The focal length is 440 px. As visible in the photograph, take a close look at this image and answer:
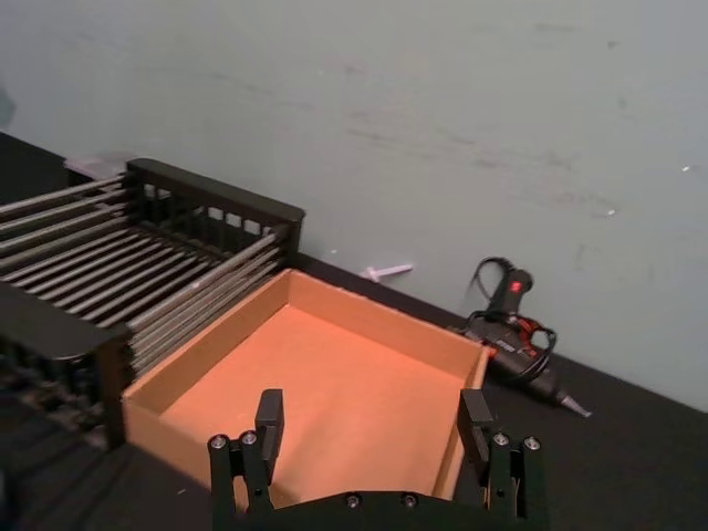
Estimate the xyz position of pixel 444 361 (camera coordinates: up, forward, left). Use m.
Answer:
(-0.080, 0.393, -0.079)

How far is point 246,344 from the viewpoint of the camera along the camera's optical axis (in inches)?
14.91

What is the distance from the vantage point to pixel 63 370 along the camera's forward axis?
265 millimetres

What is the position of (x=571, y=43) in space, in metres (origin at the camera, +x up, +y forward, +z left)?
(0.188, 0.354, -0.176)

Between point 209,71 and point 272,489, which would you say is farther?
point 209,71

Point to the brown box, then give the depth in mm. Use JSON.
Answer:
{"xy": [333, 387], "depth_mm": 353}

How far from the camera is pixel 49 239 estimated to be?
41.9 centimetres

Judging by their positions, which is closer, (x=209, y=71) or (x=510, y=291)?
(x=510, y=291)

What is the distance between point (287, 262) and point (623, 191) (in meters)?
0.314

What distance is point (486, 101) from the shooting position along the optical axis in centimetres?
39.9

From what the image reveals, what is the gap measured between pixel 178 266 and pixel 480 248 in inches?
12.32

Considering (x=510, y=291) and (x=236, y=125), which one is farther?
(x=236, y=125)

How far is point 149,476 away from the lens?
262 mm

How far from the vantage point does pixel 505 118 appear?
0.397 metres

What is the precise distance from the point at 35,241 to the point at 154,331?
21.9cm

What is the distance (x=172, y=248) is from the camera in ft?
1.564

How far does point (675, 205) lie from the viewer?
1.201 feet

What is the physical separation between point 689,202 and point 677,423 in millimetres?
197
